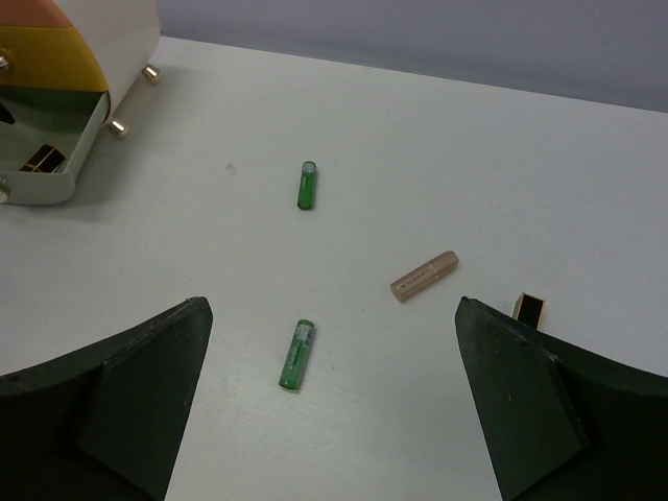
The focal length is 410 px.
**Is it wrong to say the green lip-balm tube seen at (300, 347) isn't to the right of the beige tube seen at (444, 263)?
a: no
b: yes**
a

**Scanning the photo from left to right, which object comes up first: the green lip-balm tube seen at (300, 347) or the beige tube seen at (444, 263)?
a: the beige tube
b: the green lip-balm tube**
b

